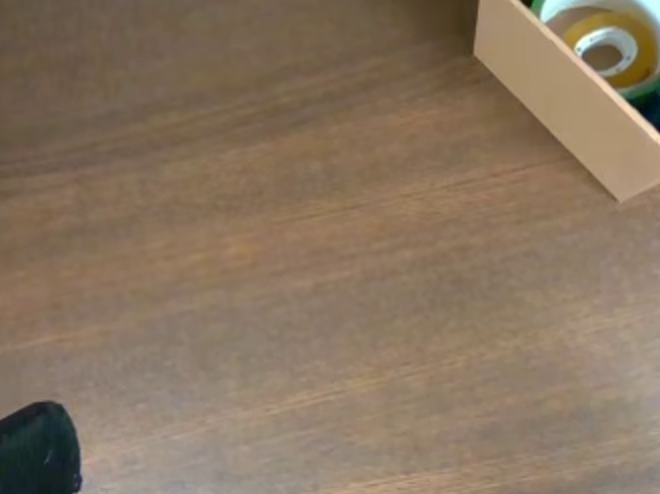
**find the forward offset of the box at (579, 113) from the fingertips along the approach axis
(Unit: centimetres) Number only.**
26.9

**Please say if the box is on the left or right of the tool.**
right

